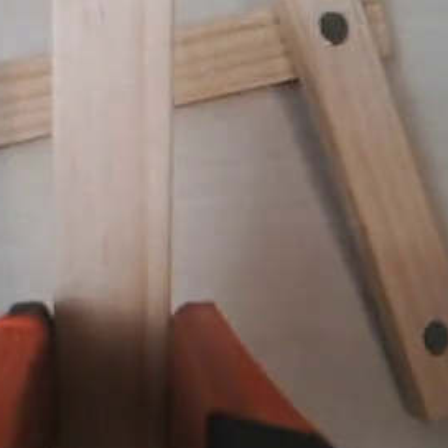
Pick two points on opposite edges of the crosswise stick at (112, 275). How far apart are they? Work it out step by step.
Physical size ≈ 1.5 cm
Edges: (58, 275), (168, 275)
Apparent size = 168 − 58 = 110 px
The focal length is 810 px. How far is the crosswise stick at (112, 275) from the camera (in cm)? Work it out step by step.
Distance = focal length × physical size ÷ apparent size = 810 × 1.5 ÷ 110 = 11.0 cm
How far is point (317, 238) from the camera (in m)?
0.188
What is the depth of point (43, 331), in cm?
10.4
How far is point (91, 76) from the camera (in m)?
0.105
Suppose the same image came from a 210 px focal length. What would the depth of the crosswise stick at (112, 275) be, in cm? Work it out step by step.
Distance = focal length × physical size ÷ apparent size = 210 × 1.5 ÷ 110 = 2.9 cm
